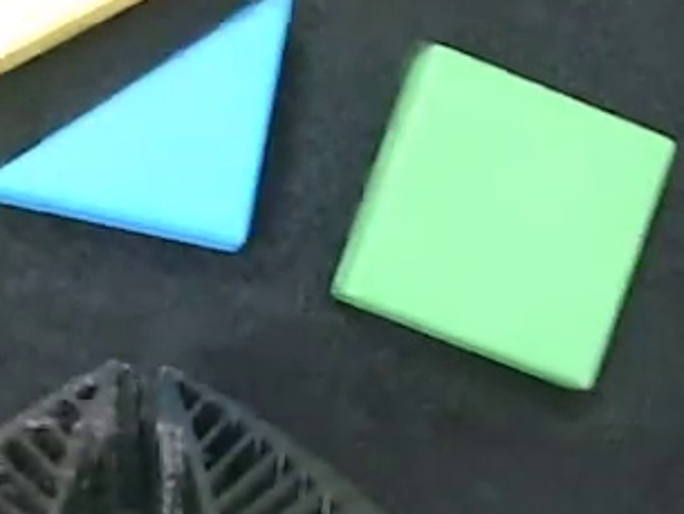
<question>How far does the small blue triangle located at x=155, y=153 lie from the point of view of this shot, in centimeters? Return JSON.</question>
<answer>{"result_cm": 13}</answer>
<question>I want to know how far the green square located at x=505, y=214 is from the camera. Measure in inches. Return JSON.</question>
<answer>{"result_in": 5}</answer>
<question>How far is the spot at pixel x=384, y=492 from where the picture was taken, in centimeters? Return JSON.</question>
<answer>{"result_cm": 14}</answer>
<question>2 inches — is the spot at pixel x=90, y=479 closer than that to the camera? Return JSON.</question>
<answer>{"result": false}</answer>
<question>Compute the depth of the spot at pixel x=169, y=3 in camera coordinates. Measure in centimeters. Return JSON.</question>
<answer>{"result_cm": 14}</answer>
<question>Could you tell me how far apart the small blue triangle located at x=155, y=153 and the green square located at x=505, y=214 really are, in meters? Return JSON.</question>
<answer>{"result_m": 0.05}</answer>
